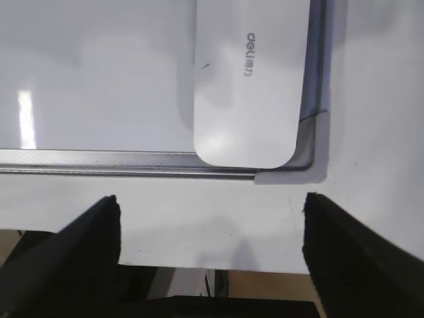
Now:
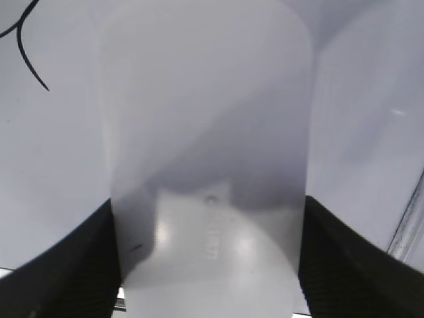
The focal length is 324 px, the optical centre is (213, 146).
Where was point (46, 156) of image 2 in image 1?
out of view
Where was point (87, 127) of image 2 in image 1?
out of view
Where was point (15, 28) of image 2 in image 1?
out of view
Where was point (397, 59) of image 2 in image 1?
out of view
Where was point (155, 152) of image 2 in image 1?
out of view
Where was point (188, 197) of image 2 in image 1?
out of view
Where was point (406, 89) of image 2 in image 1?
out of view
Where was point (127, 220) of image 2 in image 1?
moved
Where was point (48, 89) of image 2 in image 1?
out of view
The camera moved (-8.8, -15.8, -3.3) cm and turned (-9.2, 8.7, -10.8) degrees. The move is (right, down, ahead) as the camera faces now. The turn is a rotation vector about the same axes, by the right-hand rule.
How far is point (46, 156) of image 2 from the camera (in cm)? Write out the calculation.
Match in image 1: out of view, so can't triangulate
Depth by eye ≈ 20.4 cm
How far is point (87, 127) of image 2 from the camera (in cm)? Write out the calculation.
Match in image 1: out of view, so can't triangulate
Depth by eye ≈ 20.1 cm
